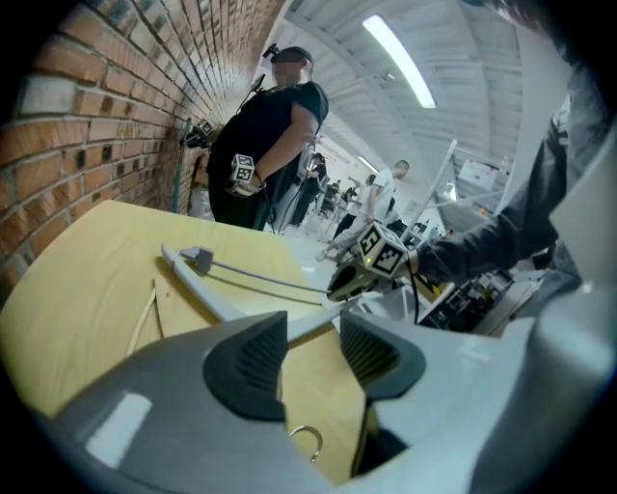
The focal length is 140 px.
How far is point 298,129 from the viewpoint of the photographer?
1.564 feet

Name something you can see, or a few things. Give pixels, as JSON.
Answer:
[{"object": "grey clothes hanger", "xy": [196, 256]}, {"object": "yellow table", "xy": [87, 288]}]

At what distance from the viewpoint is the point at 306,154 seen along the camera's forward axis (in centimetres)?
71.2

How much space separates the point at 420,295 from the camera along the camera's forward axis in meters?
1.072

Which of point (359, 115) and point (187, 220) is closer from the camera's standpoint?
point (187, 220)

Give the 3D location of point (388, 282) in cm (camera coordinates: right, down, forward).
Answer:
(16.6, 8.5, 28.0)

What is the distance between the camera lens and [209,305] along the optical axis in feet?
0.585

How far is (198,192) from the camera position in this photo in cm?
126.1

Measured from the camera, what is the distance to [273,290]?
11.44 inches

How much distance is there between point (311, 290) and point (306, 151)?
0.700 m

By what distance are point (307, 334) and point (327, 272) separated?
69.83 inches

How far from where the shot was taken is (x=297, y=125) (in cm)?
47.2

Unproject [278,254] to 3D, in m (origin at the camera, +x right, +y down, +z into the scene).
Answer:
(-0.092, 0.036, 0.419)

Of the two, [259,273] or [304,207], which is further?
[304,207]

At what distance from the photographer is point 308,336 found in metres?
0.232

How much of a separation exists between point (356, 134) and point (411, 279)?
171.93 inches

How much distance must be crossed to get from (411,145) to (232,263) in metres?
3.995

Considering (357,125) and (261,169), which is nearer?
(261,169)
